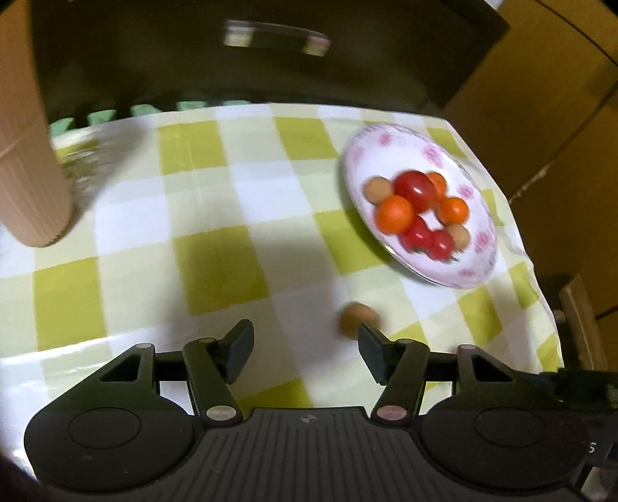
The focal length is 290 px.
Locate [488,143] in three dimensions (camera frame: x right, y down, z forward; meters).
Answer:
(0.539, -0.349, 0.688)

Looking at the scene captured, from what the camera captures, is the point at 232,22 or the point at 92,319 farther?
the point at 232,22

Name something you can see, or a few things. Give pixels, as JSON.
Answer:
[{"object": "loose tan fruit", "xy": [357, 320]}, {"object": "tan cylinder", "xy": [28, 173]}]

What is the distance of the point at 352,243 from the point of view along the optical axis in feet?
0.78

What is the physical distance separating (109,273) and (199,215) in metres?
0.08

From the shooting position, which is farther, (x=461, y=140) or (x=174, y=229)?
(x=461, y=140)

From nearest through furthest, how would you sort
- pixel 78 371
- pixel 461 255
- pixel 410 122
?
pixel 78 371
pixel 461 255
pixel 410 122

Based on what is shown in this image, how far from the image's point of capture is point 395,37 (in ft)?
0.75

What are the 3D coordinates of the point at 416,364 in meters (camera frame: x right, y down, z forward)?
(0.035, 0.033, 0.083)

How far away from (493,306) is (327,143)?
25.0 cm

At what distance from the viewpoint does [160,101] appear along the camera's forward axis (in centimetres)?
22.2

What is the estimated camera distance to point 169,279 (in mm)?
172

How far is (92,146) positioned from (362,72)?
0.932 feet

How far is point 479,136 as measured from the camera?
70.8 centimetres

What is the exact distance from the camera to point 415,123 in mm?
347

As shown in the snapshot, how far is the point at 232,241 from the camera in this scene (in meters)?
0.20

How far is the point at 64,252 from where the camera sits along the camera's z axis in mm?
147

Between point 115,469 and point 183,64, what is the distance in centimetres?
28.1
